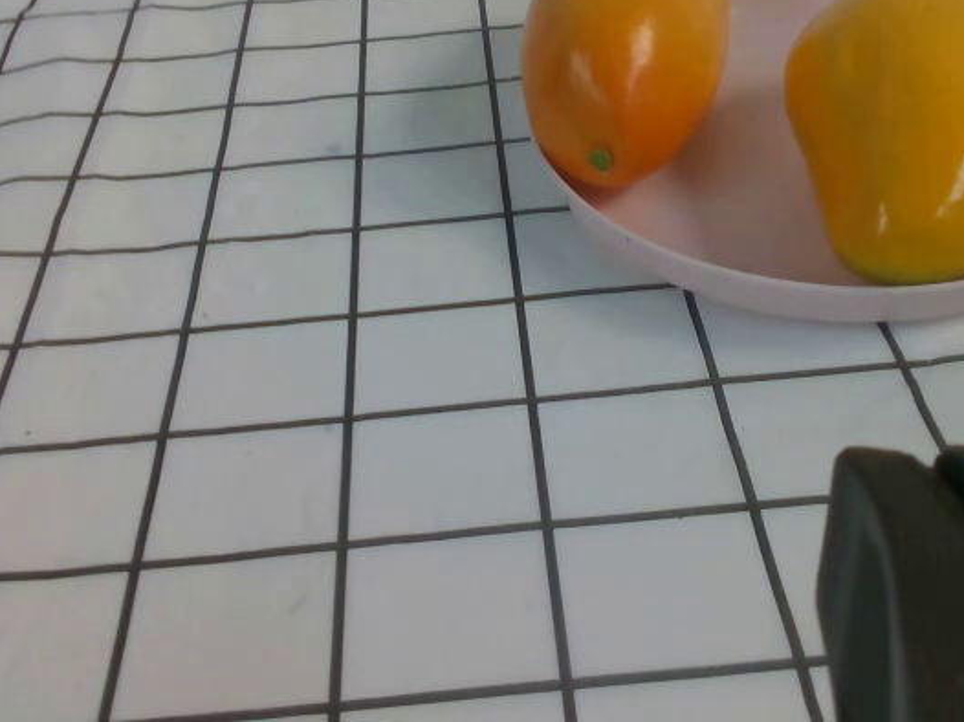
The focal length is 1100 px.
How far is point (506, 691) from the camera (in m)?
0.231
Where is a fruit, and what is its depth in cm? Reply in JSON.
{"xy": [625, 44], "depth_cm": 30.6}
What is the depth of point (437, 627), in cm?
24.3
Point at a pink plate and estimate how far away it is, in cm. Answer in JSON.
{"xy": [726, 222], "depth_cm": 33.4}
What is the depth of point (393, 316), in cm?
31.8
